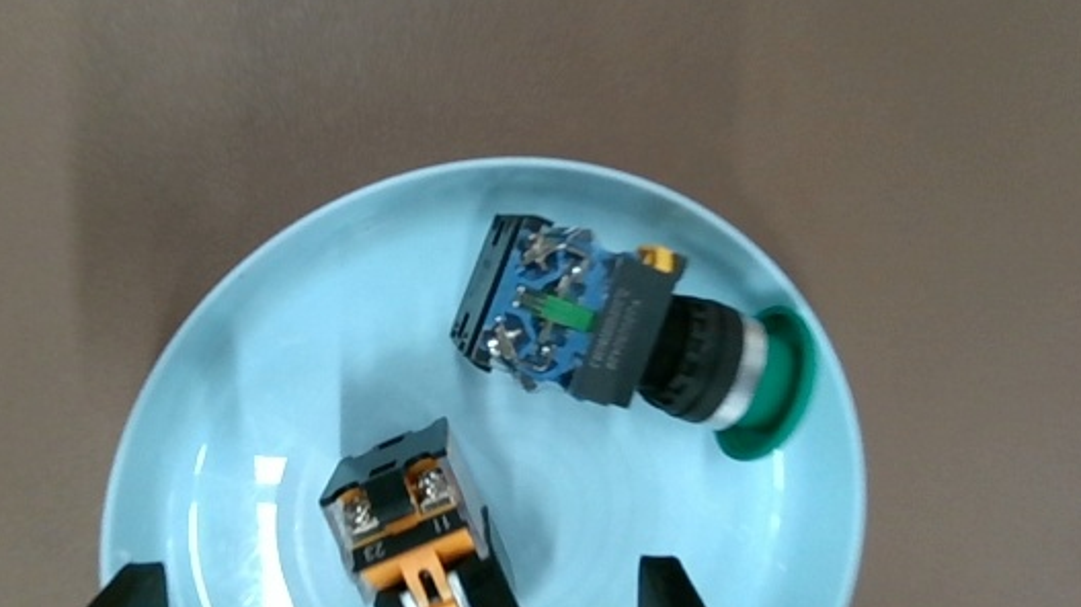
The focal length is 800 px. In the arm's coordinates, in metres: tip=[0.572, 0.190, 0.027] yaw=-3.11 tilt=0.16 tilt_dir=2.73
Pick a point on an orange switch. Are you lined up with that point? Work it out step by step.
Orange switch: pixel (433, 585)
Spot straight below the gripper: (407, 576)
Gap right in the image ~ 0.005 m
Gap up in the image ~ -0.001 m
Image right, in the arm's axes = (cos(yaw), sin(yaw)) = (cos(-3.11), sin(-3.11)) = (-1.000, -0.032)
Image up, in the arm's axes = (-sin(yaw), cos(yaw)) = (0.032, -1.000)
Move = gap right * image right + gap up * image up = 0.005 * (-1.000, -0.032) + (-0.001) * (0.032, -1.000) = (-0.005, 0.001) m
Target = tip + move = (0.572, 0.190) + (-0.005, 0.001) = (0.567, 0.191) m
Distance to move = sqrt((-0.005)**2 + 0.001**2) = 0.005 m
Lined up (within 0.02 m)? 0.005 < 0.02, so yes
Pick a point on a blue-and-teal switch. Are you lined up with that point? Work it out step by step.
Blue-and-teal switch: pixel (616, 331)
Spot straight below the gripper: (407, 576)
Gap right in the image ~ 0.046 m
Gap up in the image ~ 0.049 m
Image right, in the arm's axes = (cos(yaw), sin(yaw)) = (cos(-3.11), sin(-3.11)) = (-1.000, -0.032)
Image up, in the arm's axes = (-sin(yaw), cos(yaw)) = (0.032, -1.000)
Move = gap right * image right + gap up * image up = 0.046 * (-1.000, -0.032) + 0.049 * (0.032, -1.000) = (-0.044, -0.050) m
Target = tip + move = (0.572, 0.190) + (-0.044, -0.050) = (0.528, 0.140) m
Distance to move = sqrt((-0.044)**2 + (-0.050)**2) = 0.067 m
Lined up (within 0.02 m)? 0.067 >= 0.02, so no
